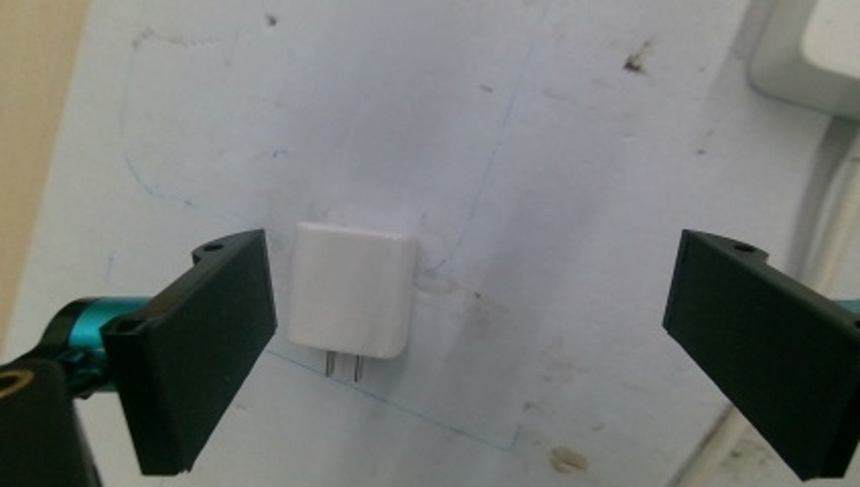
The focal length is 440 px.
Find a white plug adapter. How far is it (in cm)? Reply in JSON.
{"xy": [353, 264], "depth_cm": 17.2}
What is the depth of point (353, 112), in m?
0.191
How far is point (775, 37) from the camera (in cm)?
15.3
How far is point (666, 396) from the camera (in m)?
0.178
